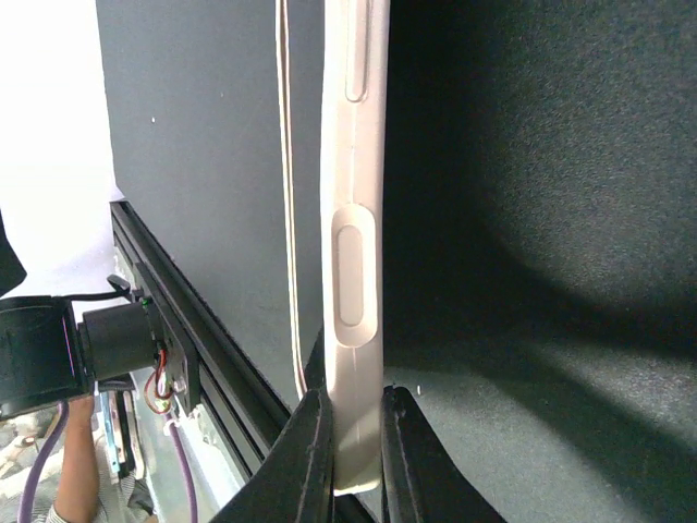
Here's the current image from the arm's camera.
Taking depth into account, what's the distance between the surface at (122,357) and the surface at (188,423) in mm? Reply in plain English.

Approximately 82 millimeters.

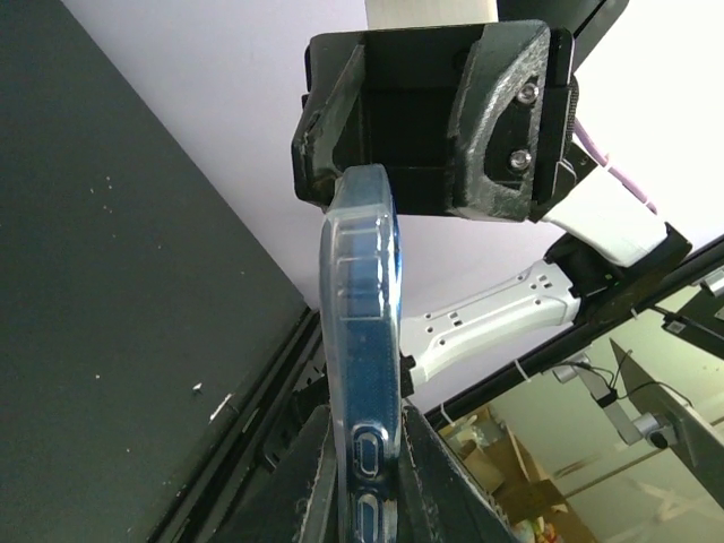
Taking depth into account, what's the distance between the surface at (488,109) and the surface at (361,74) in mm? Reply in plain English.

Approximately 55 millimeters.

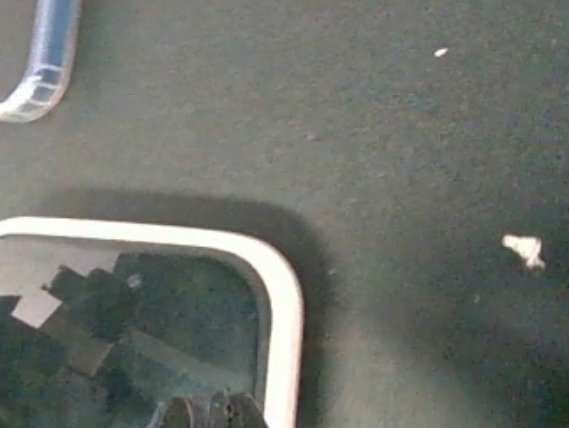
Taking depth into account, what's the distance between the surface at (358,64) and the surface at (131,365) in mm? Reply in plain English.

Approximately 71 millimeters.

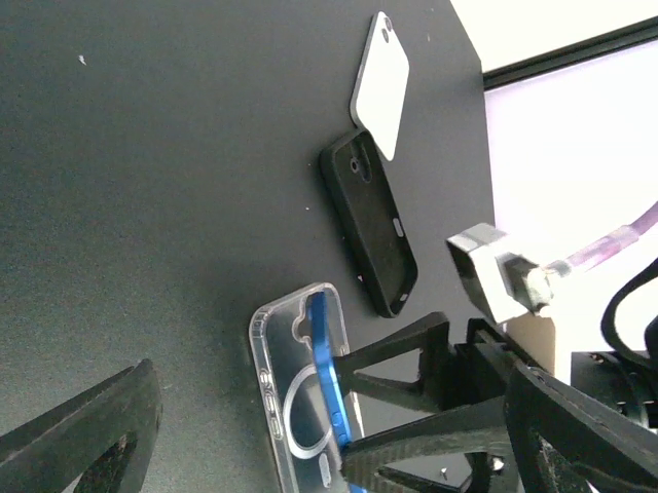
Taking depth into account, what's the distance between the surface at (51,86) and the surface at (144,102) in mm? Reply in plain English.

Approximately 37 millimeters.

